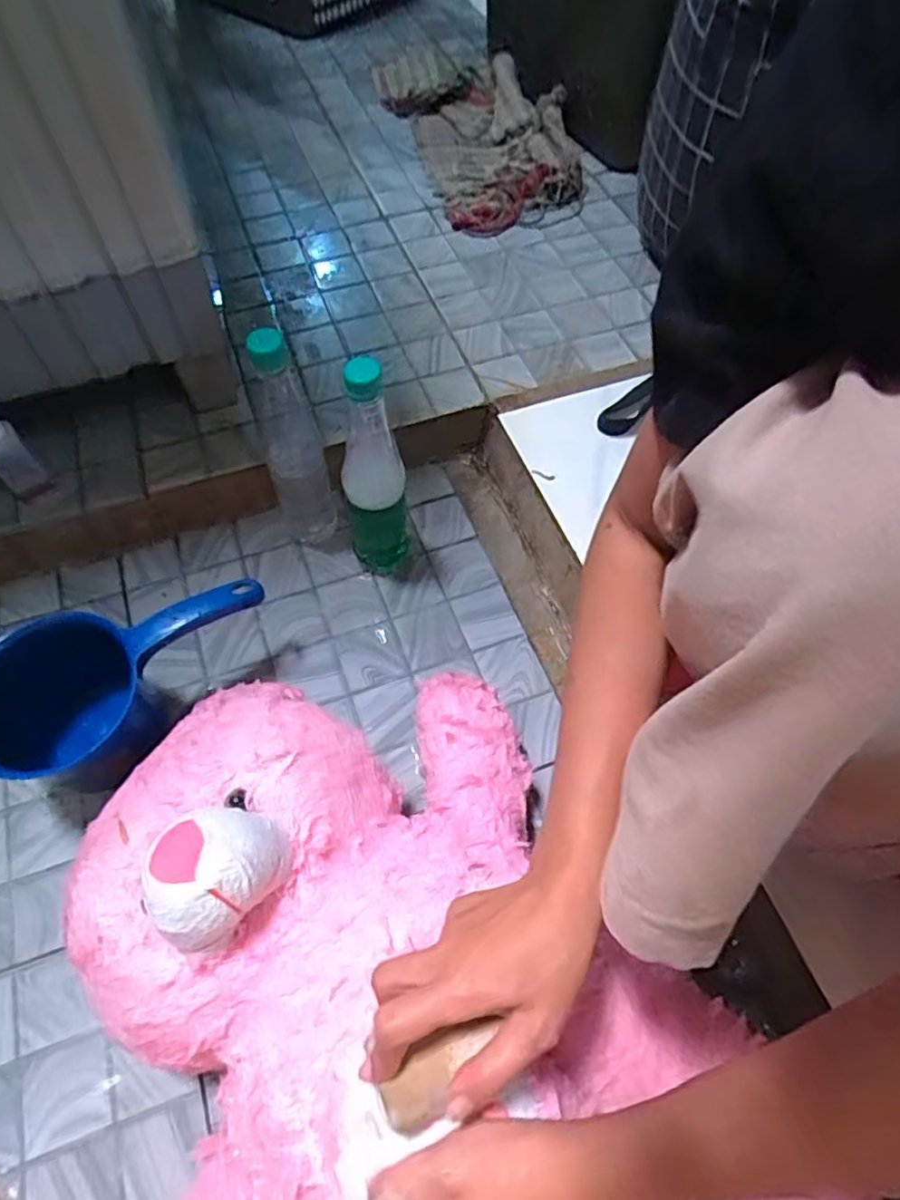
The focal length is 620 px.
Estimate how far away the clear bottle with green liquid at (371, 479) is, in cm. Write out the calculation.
Opposite edges: (366, 354), (380, 574)
Physical size: about 21.3 cm
Size in the image = sqrt((380 - 366)^2 + (574 - 354)^2) = 220 px
Depth = focal length * physical size / size in the image = 620 * 21.3 / 220 = 60.0 cm
